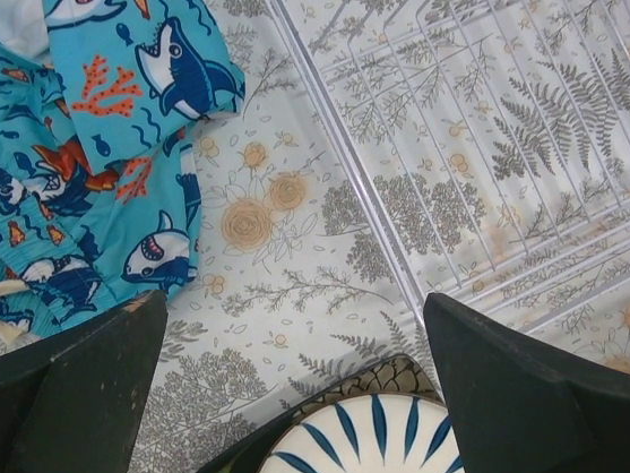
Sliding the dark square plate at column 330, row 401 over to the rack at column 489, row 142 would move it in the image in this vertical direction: up.
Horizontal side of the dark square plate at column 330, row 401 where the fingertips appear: left
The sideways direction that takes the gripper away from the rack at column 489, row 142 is left.
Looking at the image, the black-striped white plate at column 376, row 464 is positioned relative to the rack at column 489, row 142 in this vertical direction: down.
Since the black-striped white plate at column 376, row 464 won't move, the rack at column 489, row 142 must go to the left in the image to meet it.
